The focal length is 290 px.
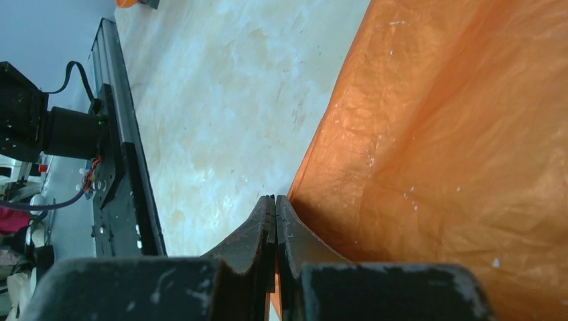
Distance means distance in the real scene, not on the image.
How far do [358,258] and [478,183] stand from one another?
0.173 feet

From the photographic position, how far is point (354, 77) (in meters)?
0.12

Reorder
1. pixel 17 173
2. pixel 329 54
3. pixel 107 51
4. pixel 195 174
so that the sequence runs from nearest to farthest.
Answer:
pixel 329 54
pixel 195 174
pixel 107 51
pixel 17 173

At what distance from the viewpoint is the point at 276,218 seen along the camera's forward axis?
11.2 centimetres

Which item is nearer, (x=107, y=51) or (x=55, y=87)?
(x=107, y=51)

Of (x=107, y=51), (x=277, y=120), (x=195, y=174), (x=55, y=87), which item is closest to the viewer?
(x=277, y=120)

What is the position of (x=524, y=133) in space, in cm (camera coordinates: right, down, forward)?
(6.7, -0.8, 8.0)

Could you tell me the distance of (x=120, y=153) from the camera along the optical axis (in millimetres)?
352

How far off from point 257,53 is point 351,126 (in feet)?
0.32

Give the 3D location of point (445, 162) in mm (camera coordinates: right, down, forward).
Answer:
(52, 0, 94)

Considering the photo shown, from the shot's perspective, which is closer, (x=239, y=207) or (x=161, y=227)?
(x=239, y=207)

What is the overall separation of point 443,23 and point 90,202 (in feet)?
1.58

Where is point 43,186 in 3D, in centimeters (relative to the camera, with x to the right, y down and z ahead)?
(-70.7, 7.2, 83.8)

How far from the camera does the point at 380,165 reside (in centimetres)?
11.3

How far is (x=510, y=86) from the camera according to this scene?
0.273ft

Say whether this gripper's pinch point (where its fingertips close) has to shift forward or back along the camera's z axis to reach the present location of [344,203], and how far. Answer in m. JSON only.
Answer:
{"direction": "back", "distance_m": 0.026}

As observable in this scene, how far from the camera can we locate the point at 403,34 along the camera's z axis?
0.11 m

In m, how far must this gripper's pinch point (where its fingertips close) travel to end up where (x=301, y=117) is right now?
0.05

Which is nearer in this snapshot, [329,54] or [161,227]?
[329,54]

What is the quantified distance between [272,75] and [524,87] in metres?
0.12

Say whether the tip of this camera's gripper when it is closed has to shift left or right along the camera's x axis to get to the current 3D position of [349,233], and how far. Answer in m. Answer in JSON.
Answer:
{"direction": "right", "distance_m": 0.031}

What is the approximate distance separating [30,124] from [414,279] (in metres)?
0.43

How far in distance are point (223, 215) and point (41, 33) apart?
0.61m

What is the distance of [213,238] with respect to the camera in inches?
7.69

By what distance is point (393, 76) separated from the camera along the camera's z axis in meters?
0.11

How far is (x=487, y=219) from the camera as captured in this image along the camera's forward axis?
3.25 inches

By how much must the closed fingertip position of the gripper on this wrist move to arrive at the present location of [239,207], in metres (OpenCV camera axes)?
(-0.024, 0.007, 0.030)
